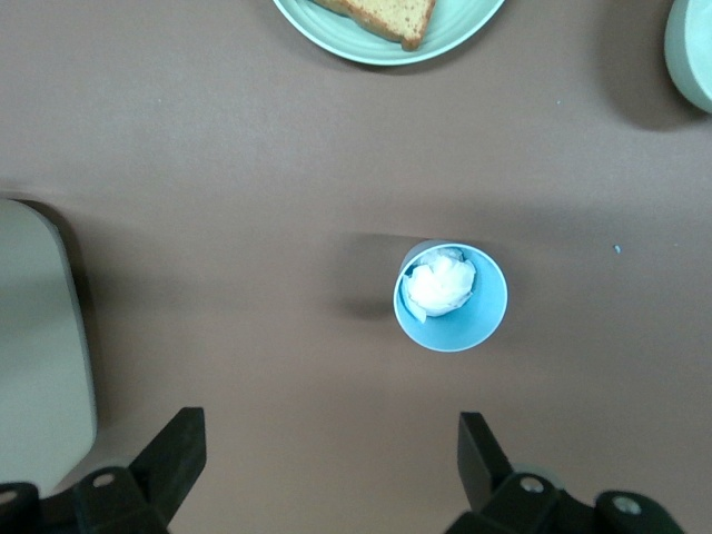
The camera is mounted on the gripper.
Is the blue cup less than 10 centimetres from where the fingers end? -> nope
